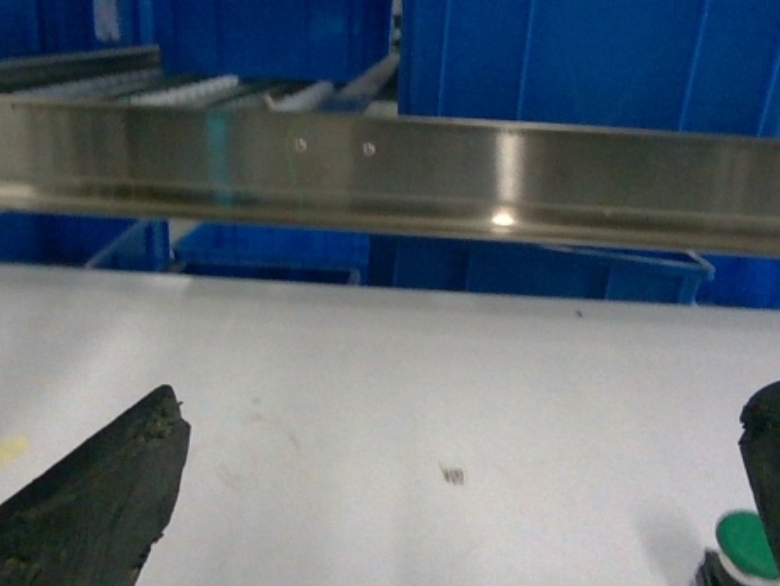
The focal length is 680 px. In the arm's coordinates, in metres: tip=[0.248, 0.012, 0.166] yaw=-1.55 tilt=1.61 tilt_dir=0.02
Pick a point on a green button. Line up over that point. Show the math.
Green button: pixel (745, 537)
Spot straight below the gripper: below the image
Error right in the image ~ 0.156 m
Error up in the image ~ 0.139 m
Image right, in the arm's axes = (cos(yaw), sin(yaw)) = (cos(-1.55), sin(-1.55)) = (0.021, -1.000)
Image up, in the arm's axes = (-sin(yaw), cos(yaw)) = (1.000, 0.021)
Move = error right * image right + error up * image up = 0.156 * (0.021, -1.000) + 0.139 * (1.000, 0.021) = (0.142, -0.153) m
New position = tip + move = (0.248, 0.012) + (0.142, -0.153) = (0.390, -0.141) m
Length of the move = sqrt(0.142**2 + (-0.153)**2) = 0.209 m
Lined up before the move (within 0.02 m)? 0.209 >= 0.02, so no
